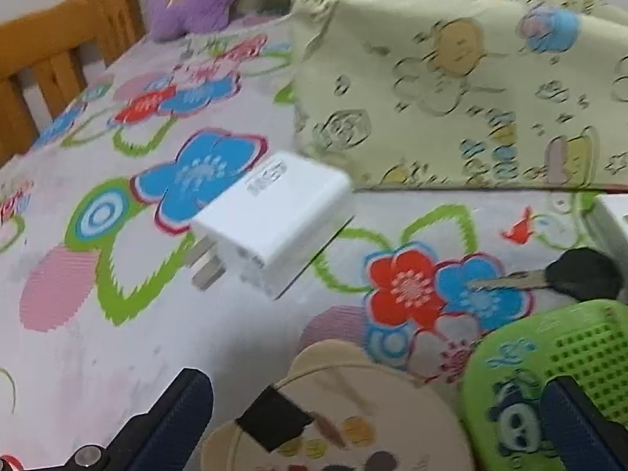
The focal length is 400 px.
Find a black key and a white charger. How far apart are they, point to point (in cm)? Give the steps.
Black key: pixel (576, 276), depth ≈ 16.0 cm
White charger: pixel (273, 214), depth ≈ 15.2 cm
Gap across the image ≈ 13.2 cm
Depth gap = 16.0 - 15.2 = 0.8 cm
Straight-line distance = √(gap across the image² + depth gap²) = √(13.2² + 0.8²) = 13.2 cm
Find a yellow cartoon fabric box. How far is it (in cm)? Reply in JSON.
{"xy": [472, 99], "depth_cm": 15.5}
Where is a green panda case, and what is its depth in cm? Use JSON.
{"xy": [614, 363], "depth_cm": 12.7}
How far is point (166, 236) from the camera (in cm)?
18.0
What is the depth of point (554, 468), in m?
0.103
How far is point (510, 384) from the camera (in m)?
0.123
